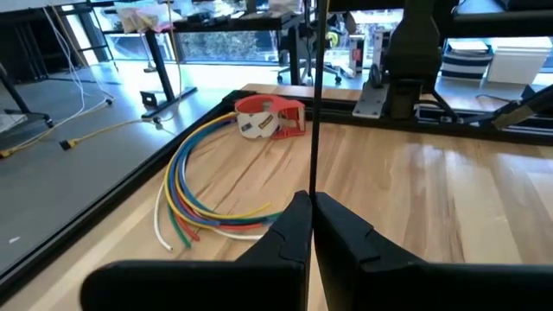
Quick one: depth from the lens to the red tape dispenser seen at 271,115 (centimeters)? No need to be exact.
51 cm
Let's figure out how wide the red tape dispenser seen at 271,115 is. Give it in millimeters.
82 mm
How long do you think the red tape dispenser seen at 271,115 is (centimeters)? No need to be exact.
13 cm
